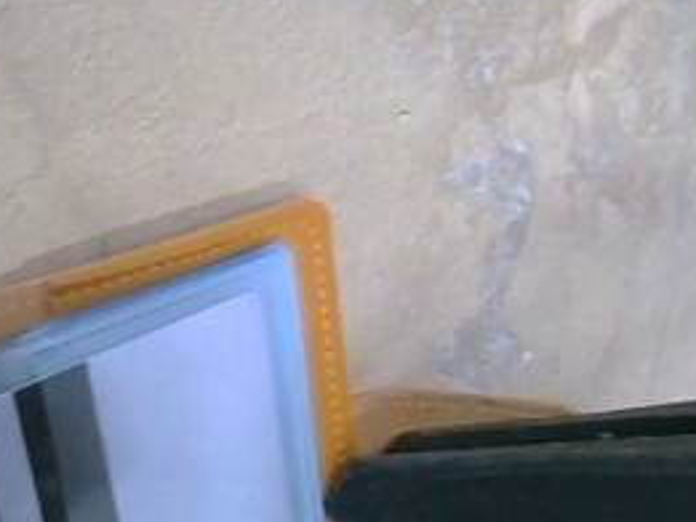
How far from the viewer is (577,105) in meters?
0.272

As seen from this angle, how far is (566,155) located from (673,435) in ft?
0.326

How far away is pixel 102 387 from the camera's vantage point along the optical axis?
6.46 inches

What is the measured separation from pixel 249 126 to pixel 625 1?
0.122 metres

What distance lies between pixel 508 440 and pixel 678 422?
0.029 meters

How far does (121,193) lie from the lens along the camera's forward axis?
17.8cm

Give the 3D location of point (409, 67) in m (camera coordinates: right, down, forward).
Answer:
(0.011, -0.036, 0.227)

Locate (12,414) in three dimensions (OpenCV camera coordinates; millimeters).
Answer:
(-46, 21, 152)

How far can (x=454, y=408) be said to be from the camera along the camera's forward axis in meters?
0.237

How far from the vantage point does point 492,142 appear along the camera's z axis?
0.250 m

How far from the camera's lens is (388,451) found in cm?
22.2

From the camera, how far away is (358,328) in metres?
0.223

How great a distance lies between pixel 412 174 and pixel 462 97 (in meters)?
0.022

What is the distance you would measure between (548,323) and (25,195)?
0.145 m

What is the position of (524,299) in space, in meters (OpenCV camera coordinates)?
(0.039, 0.009, 0.265)

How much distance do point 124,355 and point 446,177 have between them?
3.70 inches

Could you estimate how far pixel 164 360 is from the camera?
173mm

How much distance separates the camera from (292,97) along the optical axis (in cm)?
20.4
